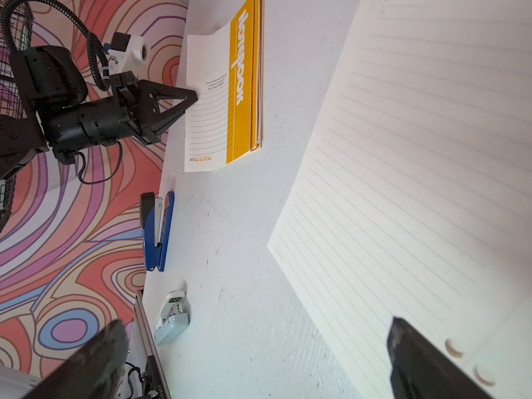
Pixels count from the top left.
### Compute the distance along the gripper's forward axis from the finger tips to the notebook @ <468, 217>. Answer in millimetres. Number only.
48

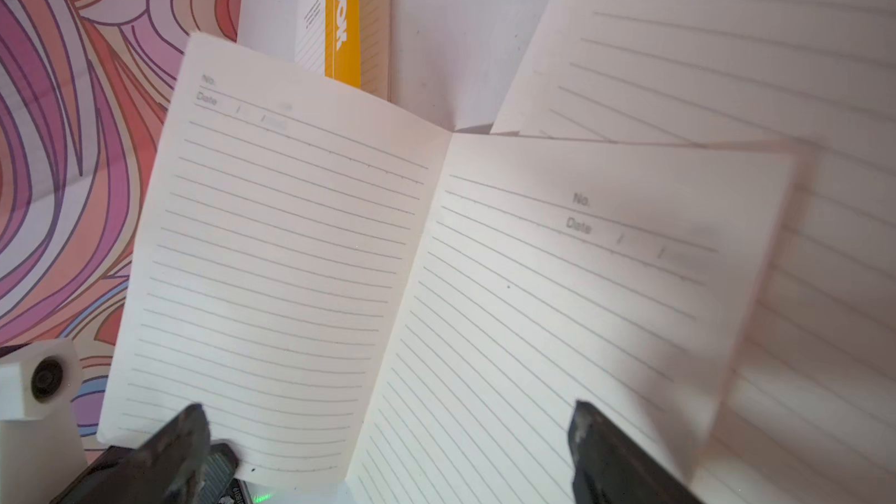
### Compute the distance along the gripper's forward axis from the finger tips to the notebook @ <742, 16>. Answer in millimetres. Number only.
60

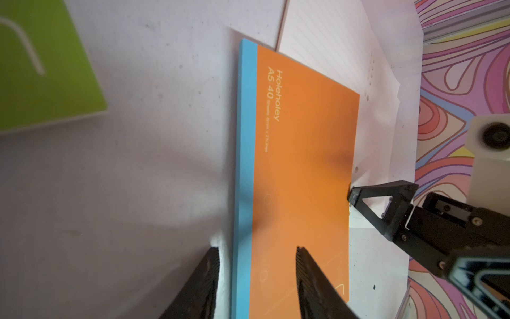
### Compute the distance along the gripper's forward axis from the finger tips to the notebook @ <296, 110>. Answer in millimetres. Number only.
67

